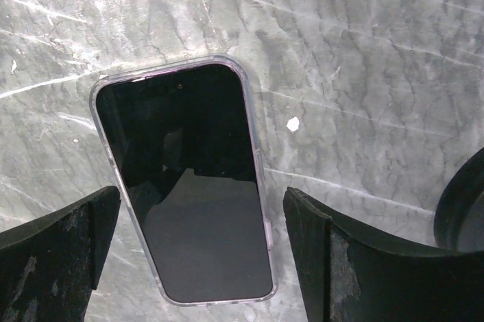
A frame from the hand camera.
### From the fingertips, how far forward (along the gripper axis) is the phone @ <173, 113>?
2.6 cm

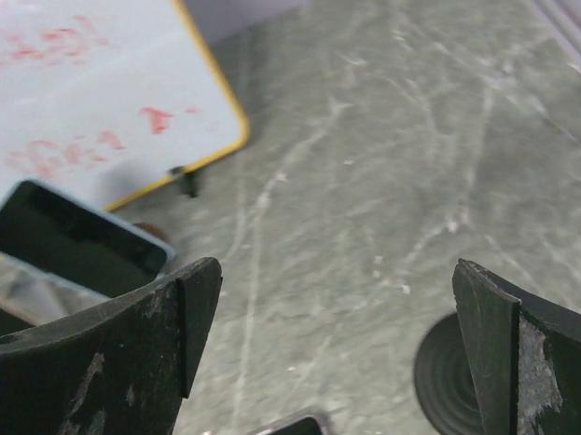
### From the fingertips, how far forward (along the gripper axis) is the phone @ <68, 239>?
14.5 cm

